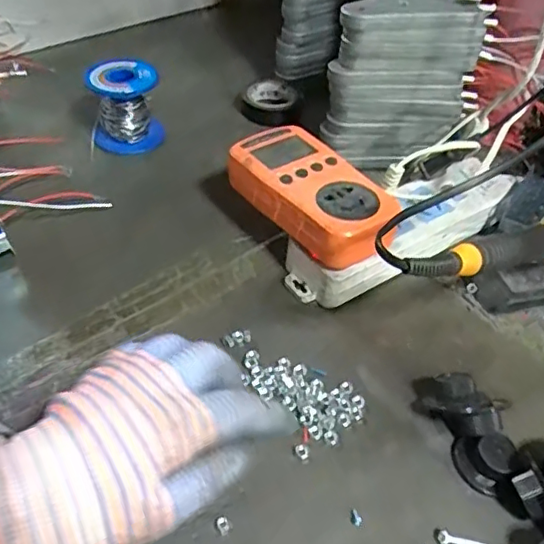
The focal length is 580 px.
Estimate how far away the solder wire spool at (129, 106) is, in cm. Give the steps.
Edge pixels: (124, 58), (124, 155)
Actual size ≈ 8.8 cm
Apparent size = 155 − 58 = 97 px
Depth = focal length × actual size / apparent size = 580 × 8.8 / 97 = 52.6 cm
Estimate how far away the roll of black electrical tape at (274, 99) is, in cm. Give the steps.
Edge pixels: (240, 102), (301, 102)
Actual size ≈ 6.1 cm
Apparent size = 301 − 240 = 61 px
Depth = focal length × actual size / apparent size = 580 × 6.1 / 61 = 58.0 cm
